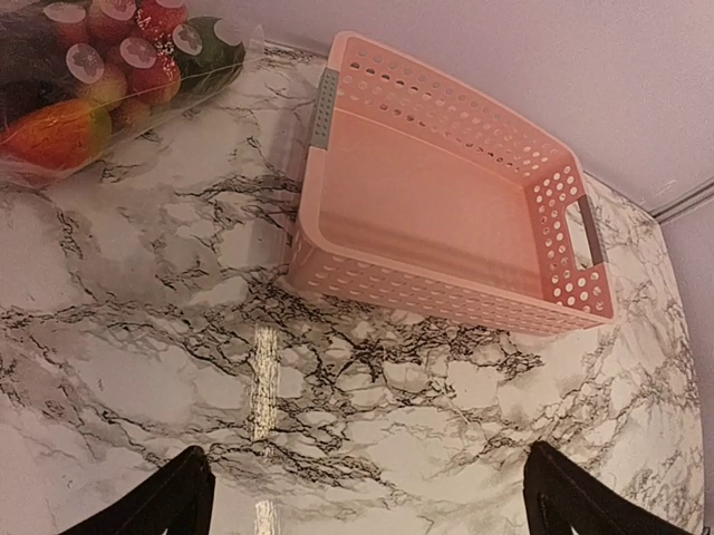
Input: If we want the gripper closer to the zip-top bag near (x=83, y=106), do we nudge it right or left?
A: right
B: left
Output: B
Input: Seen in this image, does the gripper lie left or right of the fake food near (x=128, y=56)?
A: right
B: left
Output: A
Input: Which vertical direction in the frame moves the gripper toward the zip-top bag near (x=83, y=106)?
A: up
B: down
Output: A
